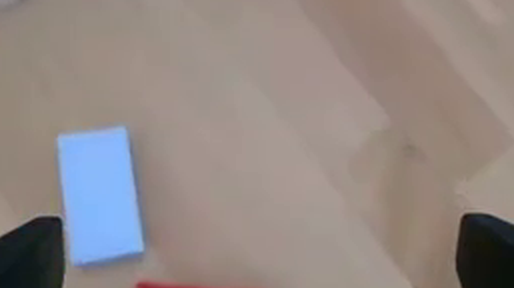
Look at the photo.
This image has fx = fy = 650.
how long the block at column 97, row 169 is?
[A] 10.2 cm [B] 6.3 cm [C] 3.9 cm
[B] 6.3 cm
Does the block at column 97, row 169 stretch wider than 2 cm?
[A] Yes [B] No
[A] Yes
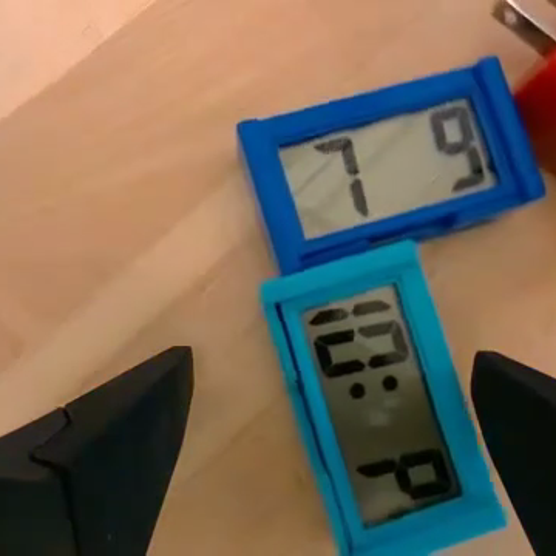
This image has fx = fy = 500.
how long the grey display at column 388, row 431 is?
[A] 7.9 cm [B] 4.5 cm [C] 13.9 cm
[B] 4.5 cm
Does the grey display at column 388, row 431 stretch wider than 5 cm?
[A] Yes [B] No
[B] No
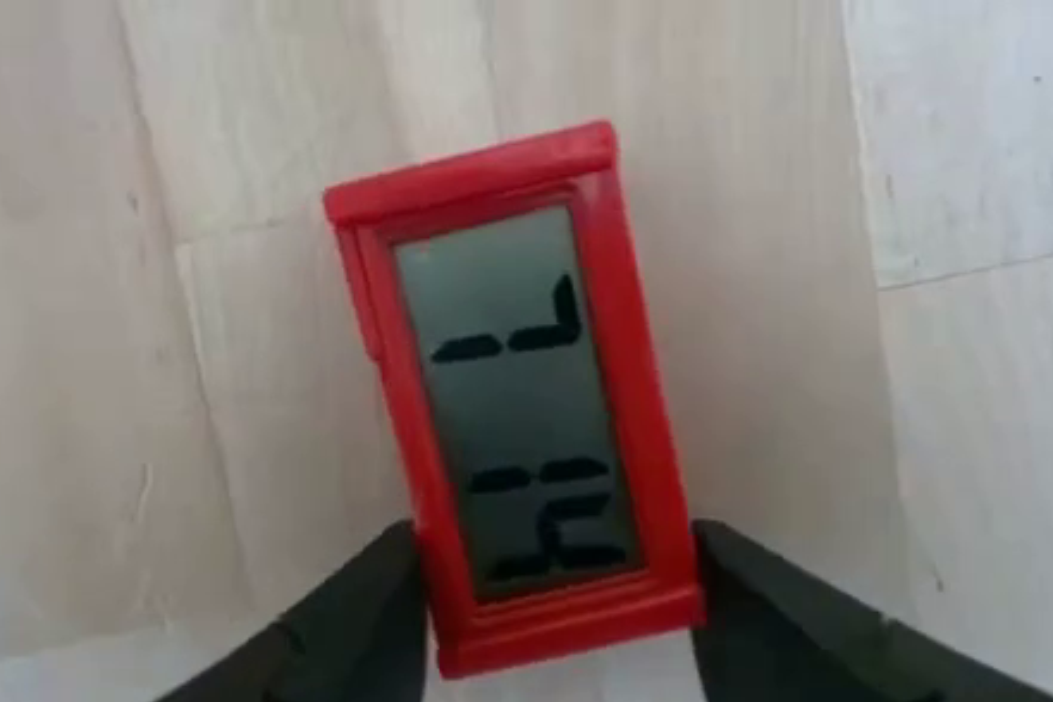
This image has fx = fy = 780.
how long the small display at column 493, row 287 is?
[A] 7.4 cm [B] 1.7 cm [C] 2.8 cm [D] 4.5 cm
[D] 4.5 cm
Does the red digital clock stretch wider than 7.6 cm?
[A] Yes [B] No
[B] No
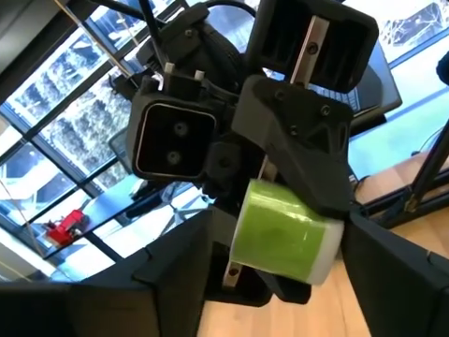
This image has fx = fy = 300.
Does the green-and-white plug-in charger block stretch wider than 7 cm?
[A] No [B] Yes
[A] No
